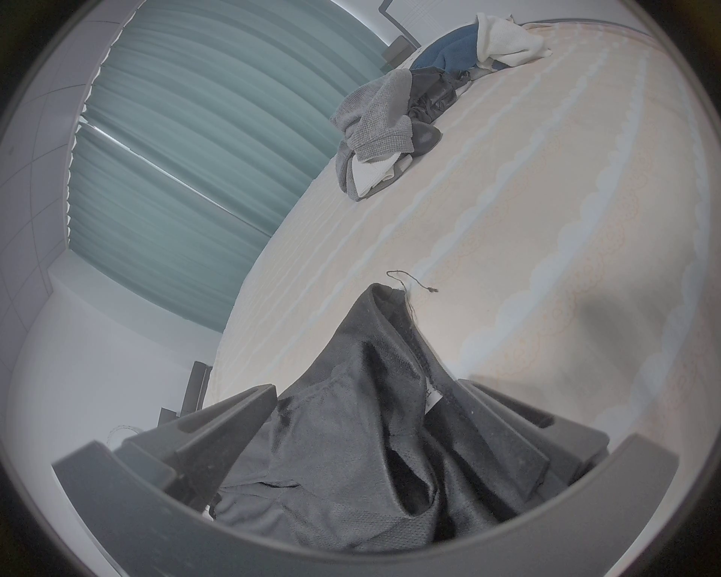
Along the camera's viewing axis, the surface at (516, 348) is 8.1 centimetres out.
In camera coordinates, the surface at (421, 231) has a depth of 17.3 centimetres.
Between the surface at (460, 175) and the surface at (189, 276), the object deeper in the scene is the surface at (189, 276).
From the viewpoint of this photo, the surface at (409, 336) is 12.8 centimetres away.
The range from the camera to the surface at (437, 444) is 8.1 centimetres.
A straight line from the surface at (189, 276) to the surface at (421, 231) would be 228.1 centimetres long.
